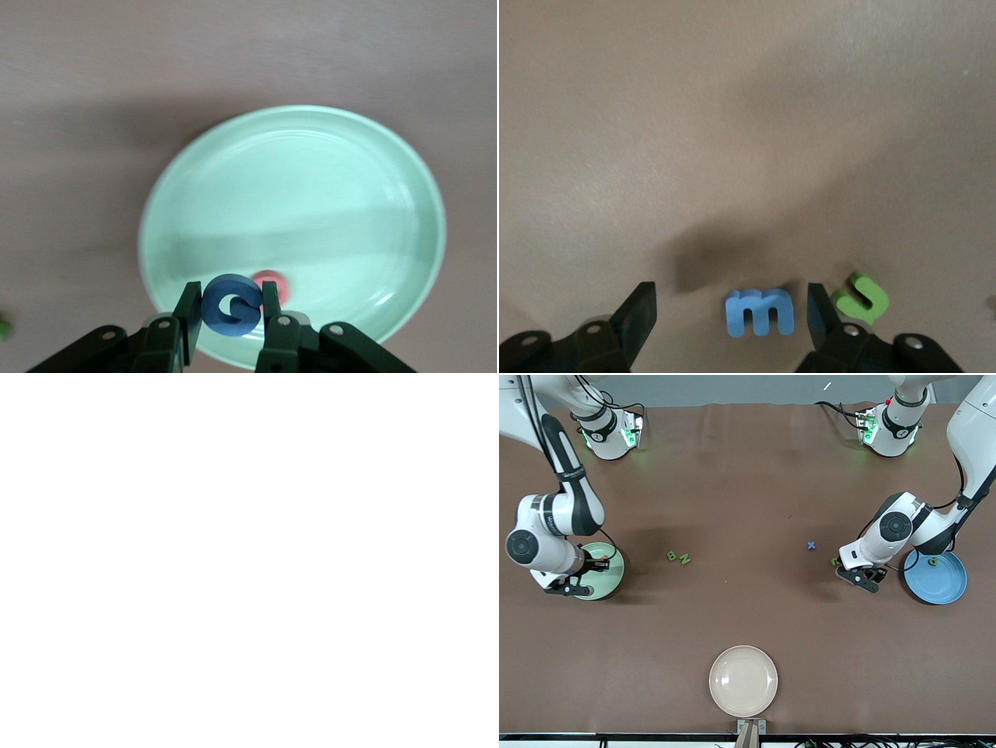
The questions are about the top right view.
I'm aiming for the green letter at pixel (877,300): left or right from here?
Options: left | right
Answer: right
wrist cam: the green letter at pixel (877,300) above or below the jaws' center line, how far
[cm]
Answer: up by 0.4 cm
